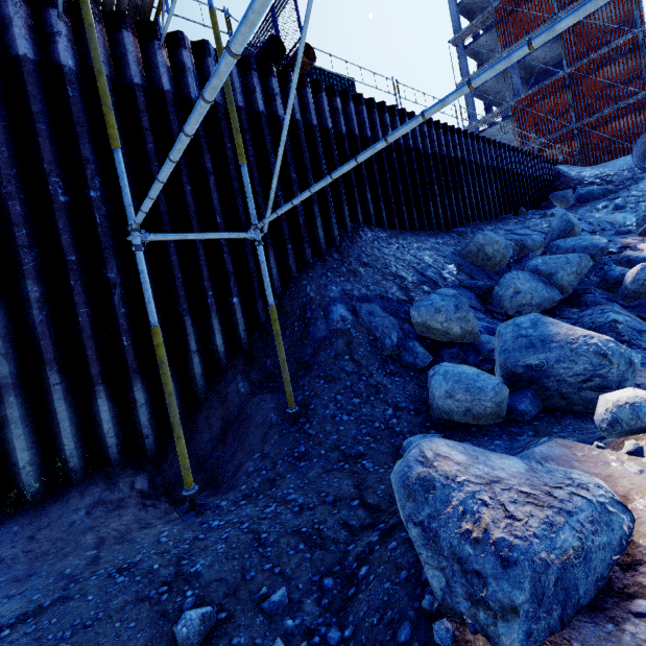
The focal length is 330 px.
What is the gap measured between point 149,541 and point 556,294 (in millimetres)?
8005

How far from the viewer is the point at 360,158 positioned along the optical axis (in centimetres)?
292

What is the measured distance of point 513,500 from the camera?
1.67 m

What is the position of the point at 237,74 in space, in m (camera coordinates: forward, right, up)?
(7.02, -1.83, 5.29)

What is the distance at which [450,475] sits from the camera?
1.82m

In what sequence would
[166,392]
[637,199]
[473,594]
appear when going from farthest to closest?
[637,199]
[166,392]
[473,594]

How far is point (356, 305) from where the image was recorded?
6764mm

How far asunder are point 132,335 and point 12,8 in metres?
5.05

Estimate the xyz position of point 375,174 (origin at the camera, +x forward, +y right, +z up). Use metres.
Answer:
(9.50, 1.48, 4.24)

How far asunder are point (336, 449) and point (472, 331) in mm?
2976

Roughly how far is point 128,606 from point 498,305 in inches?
287

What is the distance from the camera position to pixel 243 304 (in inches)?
270

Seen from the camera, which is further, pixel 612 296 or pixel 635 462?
pixel 612 296

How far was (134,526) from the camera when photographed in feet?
12.8

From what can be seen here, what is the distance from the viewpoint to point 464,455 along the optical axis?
80.1 inches

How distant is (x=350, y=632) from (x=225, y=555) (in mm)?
1378

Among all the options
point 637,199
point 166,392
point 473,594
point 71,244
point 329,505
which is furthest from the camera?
point 637,199

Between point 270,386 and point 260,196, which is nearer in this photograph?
point 270,386

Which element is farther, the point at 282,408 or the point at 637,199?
the point at 637,199

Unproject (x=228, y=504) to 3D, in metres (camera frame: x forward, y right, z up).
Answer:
(3.73, -1.06, -2.02)

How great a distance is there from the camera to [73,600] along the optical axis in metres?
2.67

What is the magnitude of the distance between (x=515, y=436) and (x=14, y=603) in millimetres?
4692

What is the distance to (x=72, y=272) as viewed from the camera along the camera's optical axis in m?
5.01
